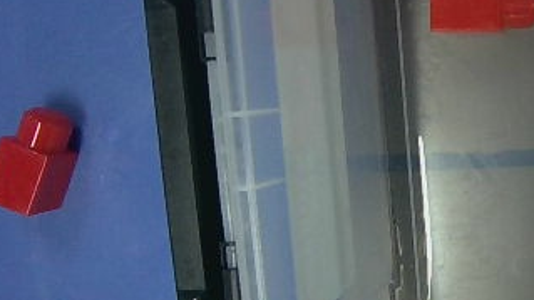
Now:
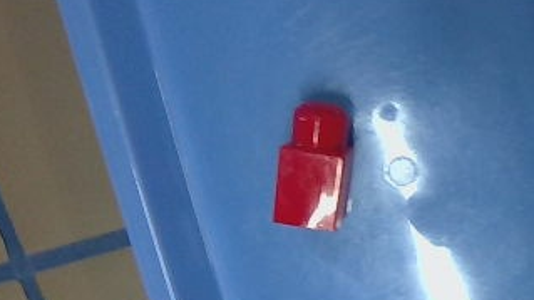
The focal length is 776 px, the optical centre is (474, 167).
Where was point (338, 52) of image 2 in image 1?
[84, 73]
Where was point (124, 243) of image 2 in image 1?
out of view
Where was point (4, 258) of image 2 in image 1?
out of view
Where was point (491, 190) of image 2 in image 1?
hidden
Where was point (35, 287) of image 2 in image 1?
out of view
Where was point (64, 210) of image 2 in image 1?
out of view
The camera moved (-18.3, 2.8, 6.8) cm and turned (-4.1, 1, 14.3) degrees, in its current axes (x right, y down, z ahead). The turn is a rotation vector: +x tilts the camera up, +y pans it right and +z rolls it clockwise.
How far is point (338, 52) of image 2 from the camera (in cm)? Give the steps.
In image 1: (84, 73)
Lens distortion: small
With the camera's turn undone = (84, 73) rotated by (4.1, -1, -14.3) degrees = (46, 119)
Disparity in x = 46 - 338 = -292 px
Pixels from centre = 46 - 474 = -428 px
Depth = (focal length * move right - pixels from centre * move ahead) / disparity = (776 * (-18.3) - (-428) * 6.8) / (-292) = (-14200.8 - (-2910.4)) / (-292) = -11290.4 / (-292) = 38.7 cm
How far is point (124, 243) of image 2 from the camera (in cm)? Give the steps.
In image 1: out of view, so can't triangulate
Depth ≈ 40.1 cm
